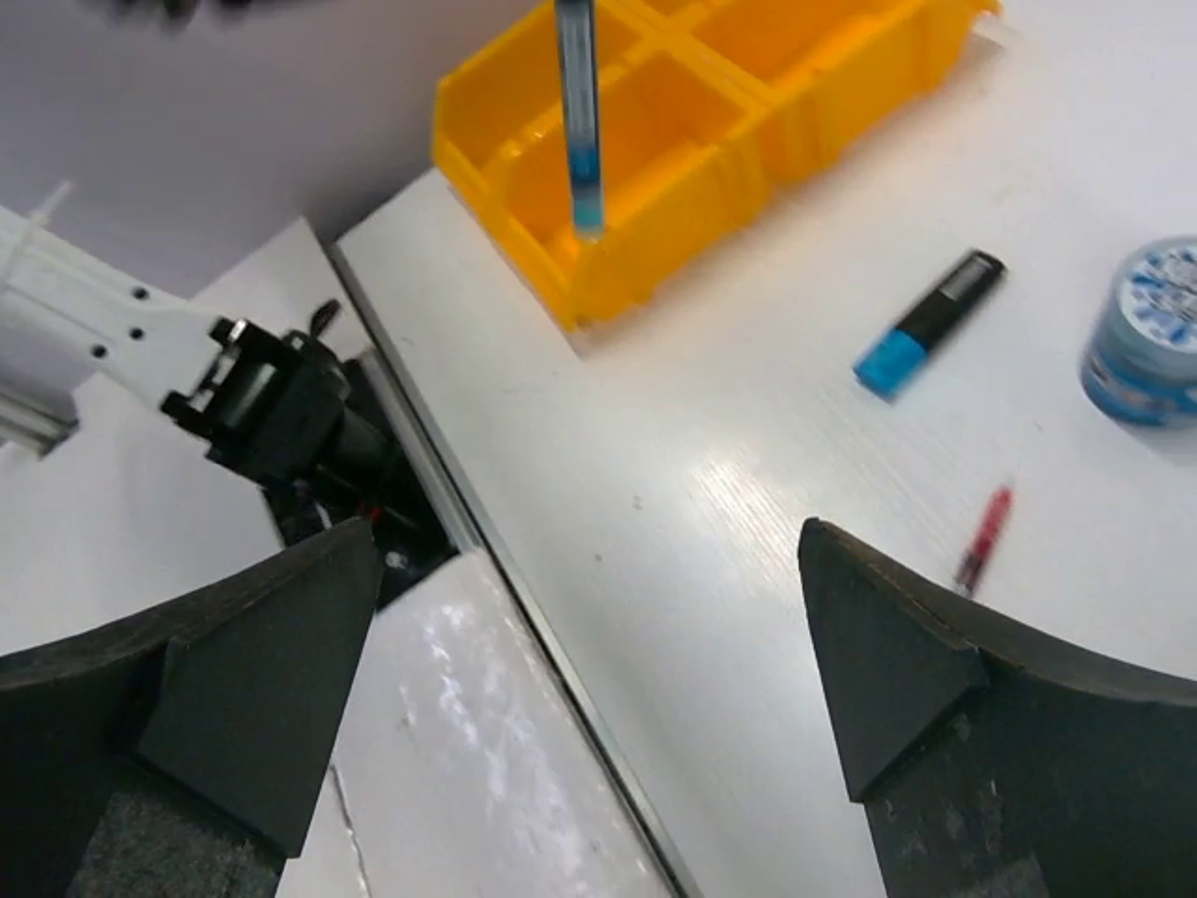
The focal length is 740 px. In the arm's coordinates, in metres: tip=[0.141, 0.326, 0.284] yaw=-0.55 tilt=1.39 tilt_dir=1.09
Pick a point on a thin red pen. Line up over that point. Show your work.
Thin red pen: pixel (984, 534)
Going straight down, the gripper lands at: (788, 722)
Offset right in the image ~ 0.107 m
Offset up in the image ~ 0.083 m
Image right, in the arm's axes = (cos(yaw), sin(yaw)) = (cos(-0.55), sin(-0.55)) = (0.853, -0.523)
Image up, in the arm's axes = (-sin(yaw), cos(yaw)) = (0.523, 0.853)
Move = offset right * image right + offset up * image up = 0.107 * (0.853, -0.523) + 0.083 * (0.523, 0.853) = (0.135, 0.015) m
Goal = tip + move = (0.141, 0.326) + (0.135, 0.015) = (0.276, 0.341) m
Length of the move = sqrt(0.135**2 + 0.015**2) = 0.136 m
Lined up before the move (within 0.02 m)? 0.136 >= 0.02, so no
